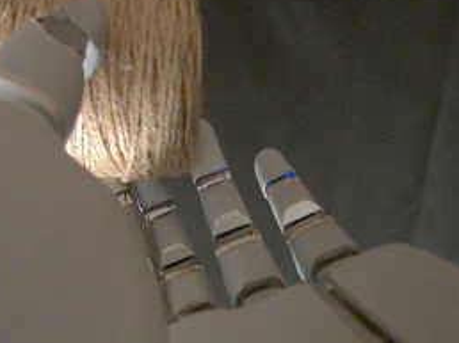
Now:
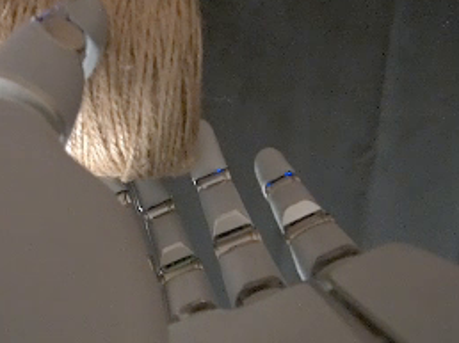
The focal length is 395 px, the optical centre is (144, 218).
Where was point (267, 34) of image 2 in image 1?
[320, 83]
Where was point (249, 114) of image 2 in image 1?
[296, 156]
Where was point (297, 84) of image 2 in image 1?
[346, 132]
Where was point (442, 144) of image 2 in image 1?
out of view
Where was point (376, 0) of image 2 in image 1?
[430, 61]
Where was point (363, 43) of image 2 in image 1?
[415, 99]
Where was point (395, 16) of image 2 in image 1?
[449, 77]
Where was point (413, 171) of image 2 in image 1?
out of view
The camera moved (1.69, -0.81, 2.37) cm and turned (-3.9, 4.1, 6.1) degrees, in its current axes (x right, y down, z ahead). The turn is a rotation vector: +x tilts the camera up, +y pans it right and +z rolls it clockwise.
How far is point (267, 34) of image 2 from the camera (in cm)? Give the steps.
Match in image 1: (320, 83)
Lens distortion: small, but non-square pixels can throw off triangulation
Estimated depth ≈ 43.4 cm
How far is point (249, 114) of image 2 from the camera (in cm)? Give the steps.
Match in image 1: (296, 156)
Lens distortion: small, but non-square pixels can throw off triangulation
Estimated depth ≈ 47.0 cm
